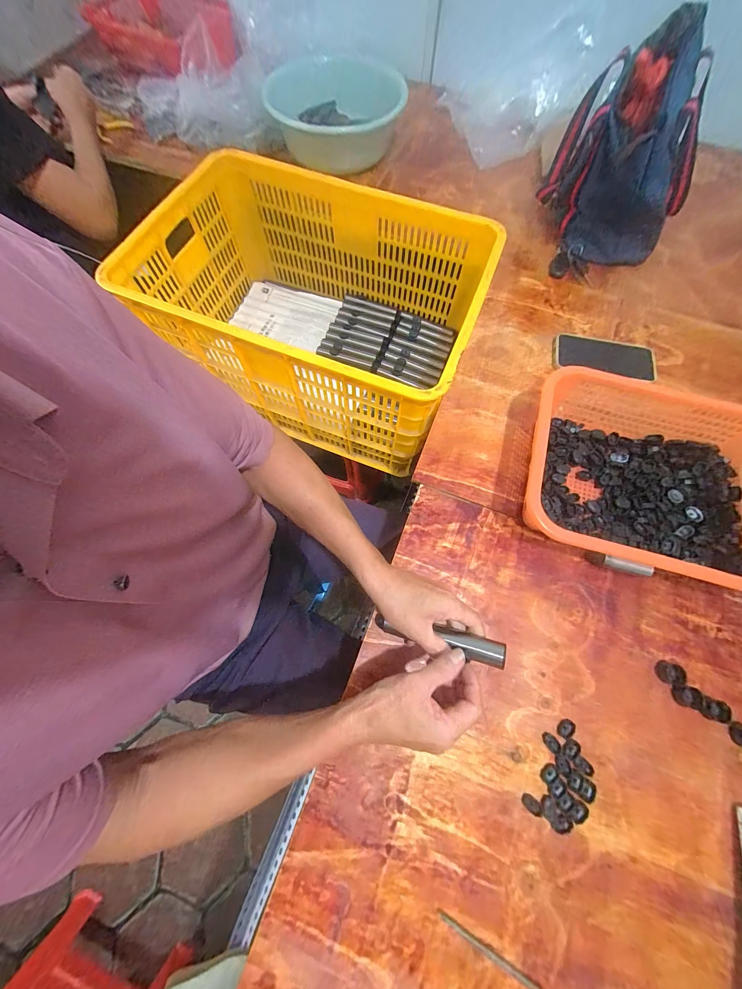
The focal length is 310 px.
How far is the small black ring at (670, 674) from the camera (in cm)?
39.8
